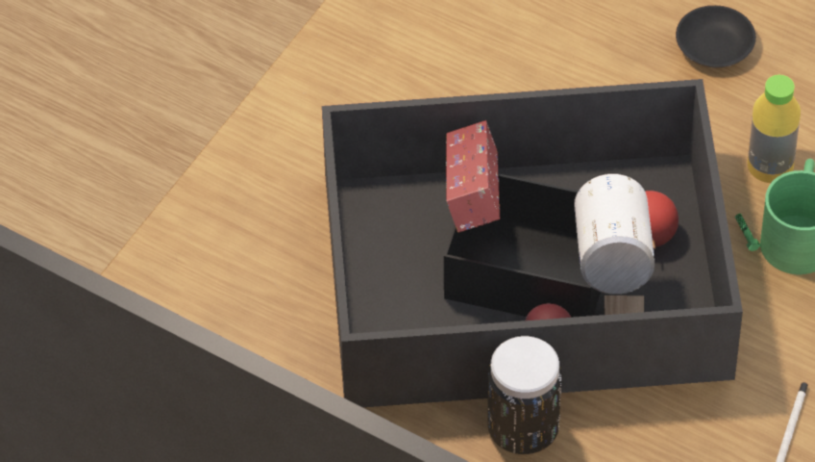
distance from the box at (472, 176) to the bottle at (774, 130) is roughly 1.1 ft
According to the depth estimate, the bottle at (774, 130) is 11.7 ft from the camera.
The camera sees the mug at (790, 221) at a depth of 11.8 ft.
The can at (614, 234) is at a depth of 11.1 ft.
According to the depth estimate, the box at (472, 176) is 11.3 ft from the camera.
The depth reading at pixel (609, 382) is 11.4 ft.
